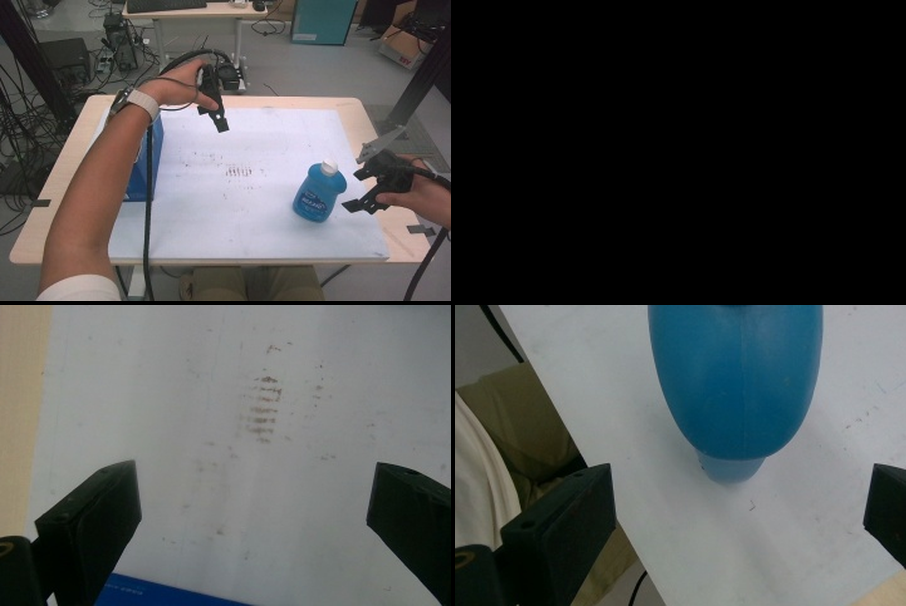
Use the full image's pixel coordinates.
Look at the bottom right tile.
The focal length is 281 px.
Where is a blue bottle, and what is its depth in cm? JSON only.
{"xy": [736, 382], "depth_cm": 7.5}
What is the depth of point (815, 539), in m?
0.23
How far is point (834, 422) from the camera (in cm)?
23.9
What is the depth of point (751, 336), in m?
0.07
